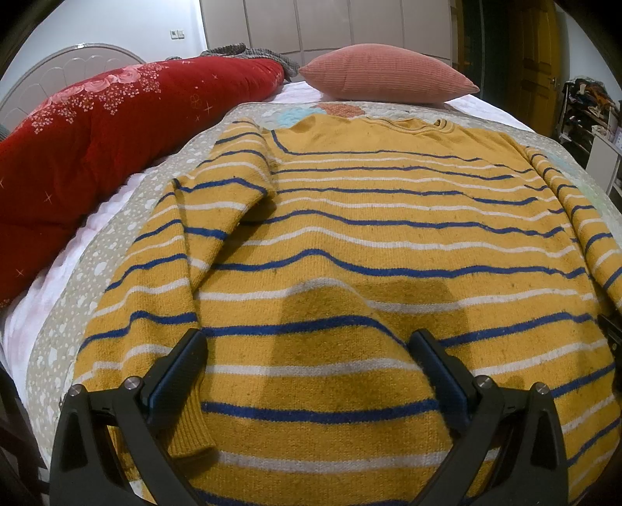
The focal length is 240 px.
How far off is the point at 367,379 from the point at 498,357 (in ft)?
0.205

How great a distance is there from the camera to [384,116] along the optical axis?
34.7 centimetres

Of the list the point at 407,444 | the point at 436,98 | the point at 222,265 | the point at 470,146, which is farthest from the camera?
the point at 436,98

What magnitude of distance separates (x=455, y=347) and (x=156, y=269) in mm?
167

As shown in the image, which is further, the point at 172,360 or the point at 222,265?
the point at 222,265

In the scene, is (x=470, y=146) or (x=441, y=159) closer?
(x=441, y=159)

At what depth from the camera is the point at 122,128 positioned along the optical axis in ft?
0.793

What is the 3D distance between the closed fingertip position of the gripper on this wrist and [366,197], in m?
0.101

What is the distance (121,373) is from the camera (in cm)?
8.7

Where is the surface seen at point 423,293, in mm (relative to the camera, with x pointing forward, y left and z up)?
(111, -58, -17)

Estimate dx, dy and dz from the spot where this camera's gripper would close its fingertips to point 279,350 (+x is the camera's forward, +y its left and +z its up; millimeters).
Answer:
(-32, 12, -4)

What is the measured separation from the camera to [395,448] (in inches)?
2.47

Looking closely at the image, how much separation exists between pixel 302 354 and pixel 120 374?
10.0 centimetres

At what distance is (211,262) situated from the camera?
0.135 metres

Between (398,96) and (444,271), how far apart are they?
514 millimetres

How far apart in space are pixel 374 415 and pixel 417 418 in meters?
0.017

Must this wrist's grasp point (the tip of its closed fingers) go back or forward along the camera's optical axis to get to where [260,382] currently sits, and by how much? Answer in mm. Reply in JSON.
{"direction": "back", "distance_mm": 41}

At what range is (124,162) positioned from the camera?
0.277 m

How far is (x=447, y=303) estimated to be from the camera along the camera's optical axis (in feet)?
0.341

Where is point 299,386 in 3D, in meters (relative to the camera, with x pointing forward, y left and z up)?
(0.087, 0.004, -0.050)

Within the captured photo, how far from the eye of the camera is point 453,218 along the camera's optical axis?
146 millimetres

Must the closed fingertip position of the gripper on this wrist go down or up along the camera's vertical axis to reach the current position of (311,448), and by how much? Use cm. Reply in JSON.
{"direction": "down", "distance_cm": 3.5}

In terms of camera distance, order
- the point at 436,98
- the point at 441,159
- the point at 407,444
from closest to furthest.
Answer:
1. the point at 407,444
2. the point at 441,159
3. the point at 436,98

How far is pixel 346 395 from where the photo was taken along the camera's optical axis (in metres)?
0.081

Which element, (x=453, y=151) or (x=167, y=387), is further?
(x=453, y=151)

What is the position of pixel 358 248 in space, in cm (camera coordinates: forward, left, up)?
(13.6, -2.9, 0.7)

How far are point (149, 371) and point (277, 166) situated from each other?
0.207 meters
